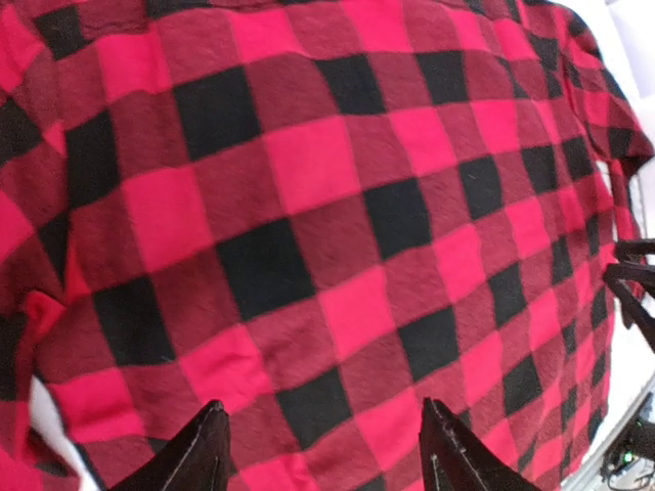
From the lens, pixel 79,154 is about 5 inches away.
The camera is separated from the checked cloth @ 307,206 by 7 inches.
Taking depth into account, the checked cloth @ 307,206 and pixel 79,154 are 5 inches apart.
The depth of pixel 527,146 is 10 inches.
The direct distance between pixel 139,458 and pixel 270,194 works out to 6 inches.
The depth of pixel 435,150 is 8 inches.
Pixel 336,470 lies at roughly 7 inches from the camera.
